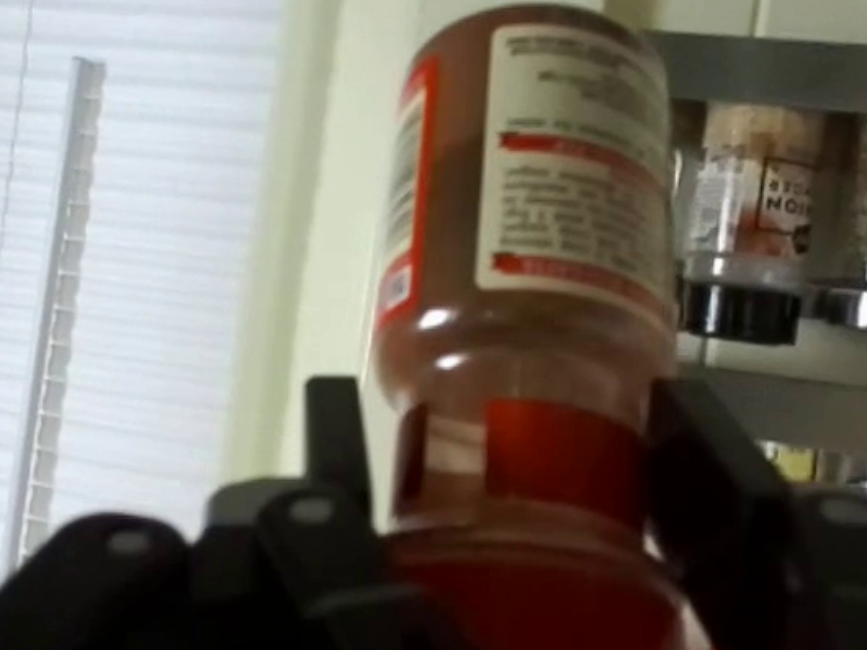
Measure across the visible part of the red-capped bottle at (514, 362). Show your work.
Real span ≈ 4.1 cm
Edges: (374, 366), (673, 359)
Span in pixels = √((673 − 374)² + (366 − 359)²) = 299 px
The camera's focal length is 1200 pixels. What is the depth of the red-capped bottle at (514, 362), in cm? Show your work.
Distance from the camera = focal length × real span / span in pixels = 1200 × 4.1 / 299 = 16.5 cm
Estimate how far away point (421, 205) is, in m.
0.174
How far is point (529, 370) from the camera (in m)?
0.157
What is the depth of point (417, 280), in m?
0.166
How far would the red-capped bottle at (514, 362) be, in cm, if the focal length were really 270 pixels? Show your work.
Distance from the camera = focal length × real span / span in pixels = 270 × 4.1 / 299 = 3.7 cm
